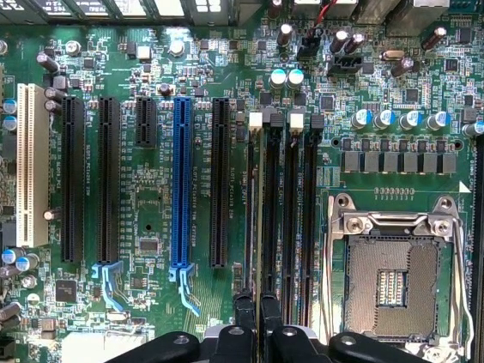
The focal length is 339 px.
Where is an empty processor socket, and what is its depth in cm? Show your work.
Location: (393, 284)
Opposite edges: (346, 286), (434, 290)
Size in the image = sqrt((434 - 346)**2 + (290 - 286)**2) = 88 px
True size ~ 4.9 cm
Depth = focal length * true size / size in the image = 339 * 4.9 / 88 = 18.9 cm
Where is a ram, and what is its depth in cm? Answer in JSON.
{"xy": [251, 215], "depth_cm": 18.7}
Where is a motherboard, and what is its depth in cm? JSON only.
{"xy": [152, 215], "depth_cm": 18.9}
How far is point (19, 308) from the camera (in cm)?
19.2
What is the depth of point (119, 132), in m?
0.19
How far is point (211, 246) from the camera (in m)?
0.18
